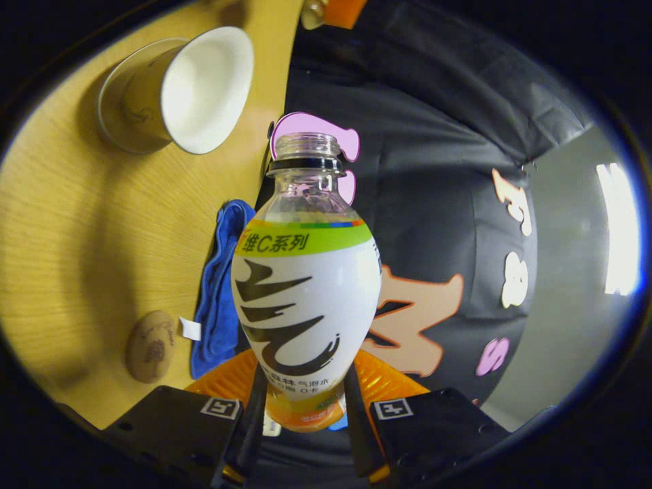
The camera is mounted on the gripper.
Input: Quick one: the spot at 274,413 or the spot at 452,326, which is farther out from the camera? Tell me briefly.
Output: The spot at 452,326.
Input: Which is closer to the camera if you compare the spot at 194,320 and the spot at 432,269? Answer in a sentence.
Output: The spot at 194,320 is closer.
Input: How far does the spot at 194,320 sit from the spot at 130,210? No need to be exact. Answer in a sentence.
Output: That's roughly 10 inches.
Input: If I'm looking through this camera, how far away is the spot at 425,353? No need to be exact. Answer in a sentence.
Output: It's about 21 inches away.
Input: Which one is closer to the lens, the spot at 130,210 or the spot at 369,179, in this image? Tell me briefly.
Output: The spot at 130,210, I think.
